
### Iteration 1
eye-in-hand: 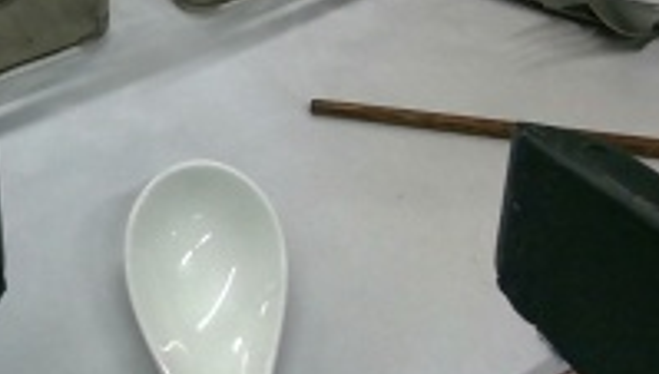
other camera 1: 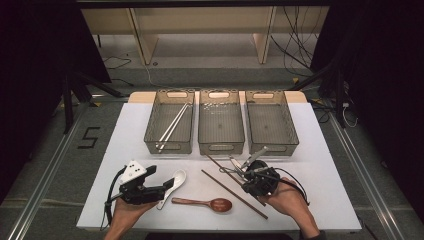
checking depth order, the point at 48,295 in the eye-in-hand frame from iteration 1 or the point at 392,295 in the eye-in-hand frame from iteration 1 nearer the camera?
the point at 48,295 in the eye-in-hand frame from iteration 1
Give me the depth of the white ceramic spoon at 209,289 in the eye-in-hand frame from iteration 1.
184 mm

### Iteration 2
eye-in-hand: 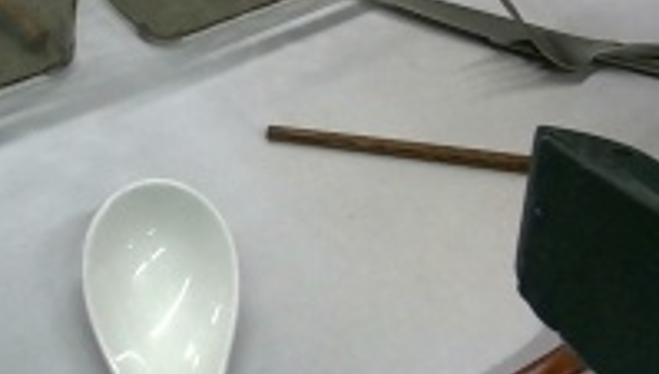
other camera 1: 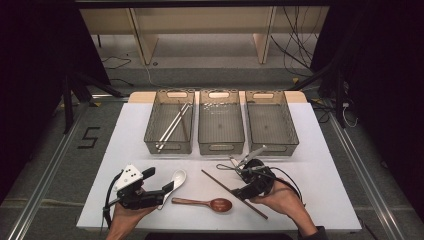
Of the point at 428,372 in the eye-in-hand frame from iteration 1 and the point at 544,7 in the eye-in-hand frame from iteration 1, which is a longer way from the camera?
the point at 544,7 in the eye-in-hand frame from iteration 1
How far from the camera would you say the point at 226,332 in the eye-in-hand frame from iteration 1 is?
179 mm
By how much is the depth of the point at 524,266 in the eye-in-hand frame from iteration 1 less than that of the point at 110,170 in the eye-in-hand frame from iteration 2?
126 mm
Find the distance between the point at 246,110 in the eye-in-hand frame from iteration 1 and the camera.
240 mm
